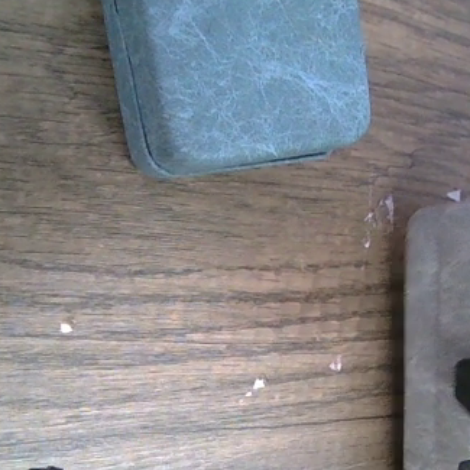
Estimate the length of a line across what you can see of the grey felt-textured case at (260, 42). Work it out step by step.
True span ≈ 7.0 cm
Opposite edges: (113, 62), (359, 30)
Span in pixels = √((359 - 113)² + (62 - 30)²) = 248 px
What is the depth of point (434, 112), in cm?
22.8
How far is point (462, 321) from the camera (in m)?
0.189
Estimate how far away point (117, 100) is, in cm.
16.5
